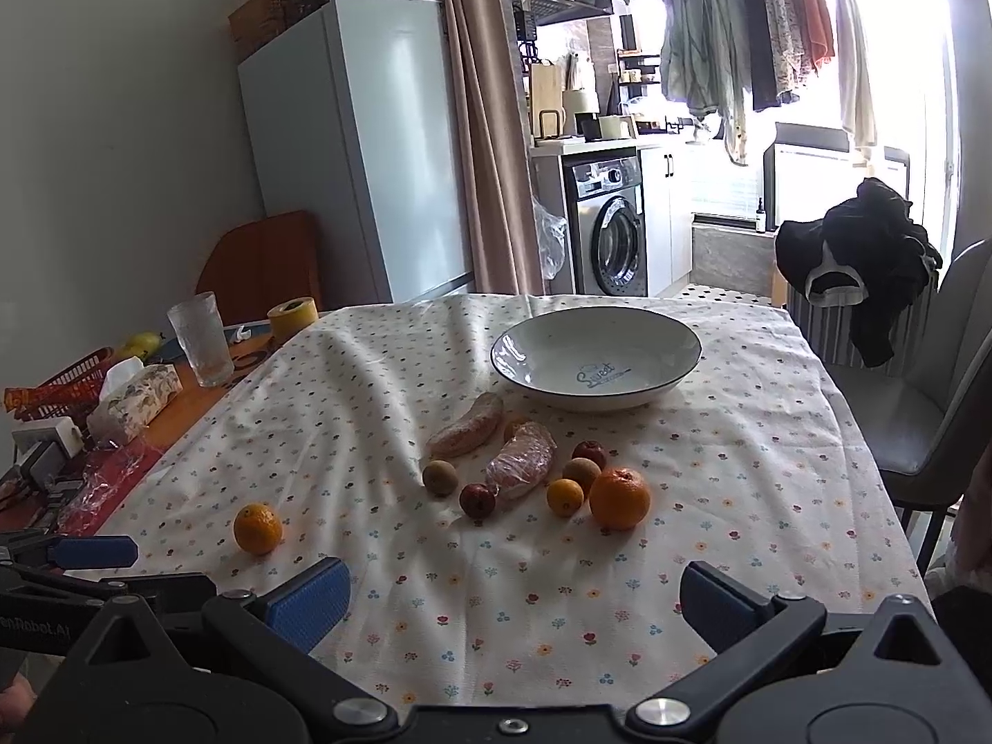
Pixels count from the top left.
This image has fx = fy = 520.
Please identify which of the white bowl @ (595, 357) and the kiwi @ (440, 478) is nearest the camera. the kiwi
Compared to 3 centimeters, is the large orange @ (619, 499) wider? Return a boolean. true
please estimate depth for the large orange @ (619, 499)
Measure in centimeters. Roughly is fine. 33 centimeters
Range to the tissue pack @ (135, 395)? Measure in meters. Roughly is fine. 0.57 meters
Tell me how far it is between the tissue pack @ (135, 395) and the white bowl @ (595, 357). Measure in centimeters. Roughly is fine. 61 centimeters
